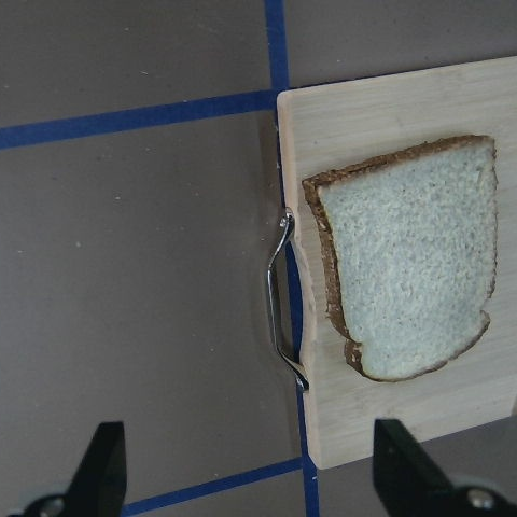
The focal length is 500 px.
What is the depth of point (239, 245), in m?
0.286
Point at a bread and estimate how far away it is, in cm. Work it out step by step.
Position in the image: (405, 218)
Edges: (325, 278), (494, 245)
Size in pixels = sqrt((494 - 325)^2 + (278 - 245)^2) = 172 px
Physical size ≈ 10.3 cm
Distance from the camera = focal length * physical size / size in pixels = 500 * 10.3 / 172 = 29.9 cm
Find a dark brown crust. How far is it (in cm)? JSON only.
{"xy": [376, 164], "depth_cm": 26.5}
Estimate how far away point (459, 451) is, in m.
0.367
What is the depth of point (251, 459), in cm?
32.9
